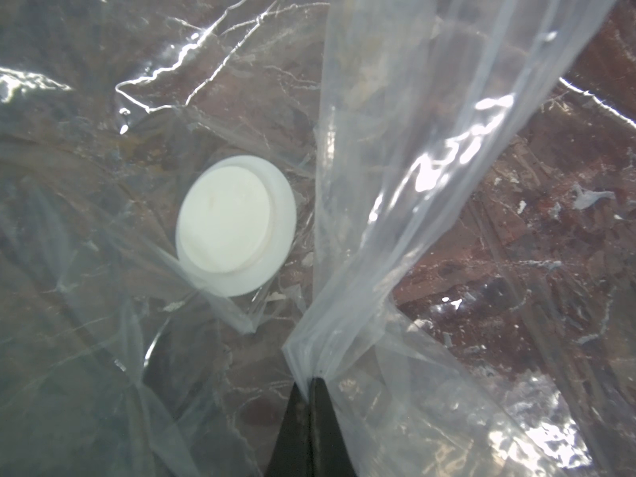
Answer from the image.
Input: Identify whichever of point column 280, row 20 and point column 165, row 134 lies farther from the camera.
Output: point column 280, row 20
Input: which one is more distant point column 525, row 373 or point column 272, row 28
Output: point column 272, row 28
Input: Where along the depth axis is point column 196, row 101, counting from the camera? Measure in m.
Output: approx. 0.16 m
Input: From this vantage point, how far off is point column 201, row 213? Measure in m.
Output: approx. 0.14 m
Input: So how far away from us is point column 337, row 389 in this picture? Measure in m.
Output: approx. 0.13 m
